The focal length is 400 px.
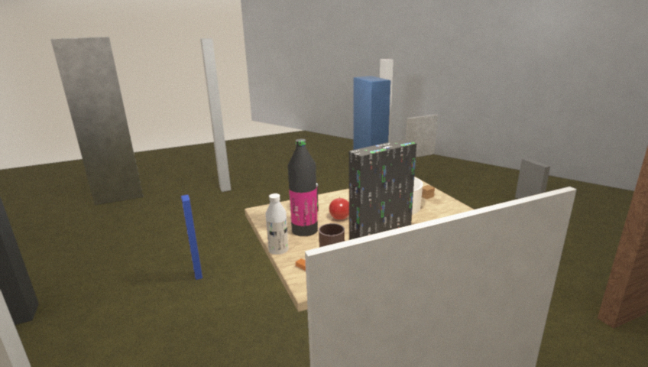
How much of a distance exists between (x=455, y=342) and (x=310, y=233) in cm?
52.9

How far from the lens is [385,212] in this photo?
1.154m

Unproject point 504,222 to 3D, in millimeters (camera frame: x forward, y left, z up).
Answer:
(1011, -457, -98)

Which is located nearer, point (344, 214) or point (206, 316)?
point (344, 214)

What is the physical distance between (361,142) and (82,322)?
2.087 metres

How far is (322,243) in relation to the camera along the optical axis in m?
1.098

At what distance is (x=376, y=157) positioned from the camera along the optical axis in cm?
106.9

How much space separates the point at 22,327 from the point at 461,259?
2.472 meters

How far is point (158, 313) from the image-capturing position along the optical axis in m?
2.328

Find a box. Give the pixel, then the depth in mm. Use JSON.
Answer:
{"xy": [380, 188], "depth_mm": 1114}

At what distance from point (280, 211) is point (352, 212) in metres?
0.209

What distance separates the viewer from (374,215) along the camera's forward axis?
113.4cm

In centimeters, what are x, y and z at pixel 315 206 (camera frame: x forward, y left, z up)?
(128.0, 2.8, -7.2)

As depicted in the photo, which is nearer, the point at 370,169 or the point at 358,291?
the point at 358,291

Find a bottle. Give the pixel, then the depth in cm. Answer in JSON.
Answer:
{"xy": [277, 226], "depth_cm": 116.5}

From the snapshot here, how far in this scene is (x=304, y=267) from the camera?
111.6 centimetres

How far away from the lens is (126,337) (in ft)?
7.077

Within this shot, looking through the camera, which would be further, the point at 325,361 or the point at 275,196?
the point at 275,196

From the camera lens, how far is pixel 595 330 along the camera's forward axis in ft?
6.956
